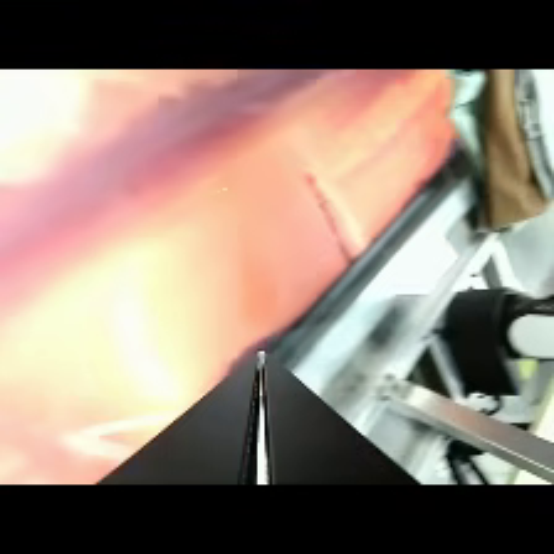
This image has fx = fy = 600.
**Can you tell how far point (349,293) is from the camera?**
Around 68.5 centimeters.

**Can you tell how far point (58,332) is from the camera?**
Around 44.2 centimeters.

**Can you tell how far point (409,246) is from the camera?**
Around 75.5 centimeters.

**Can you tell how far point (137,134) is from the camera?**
Around 49.6 centimeters.

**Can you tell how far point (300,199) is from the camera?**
Around 63.4 centimeters.

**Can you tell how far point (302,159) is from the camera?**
Around 63.8 centimeters.

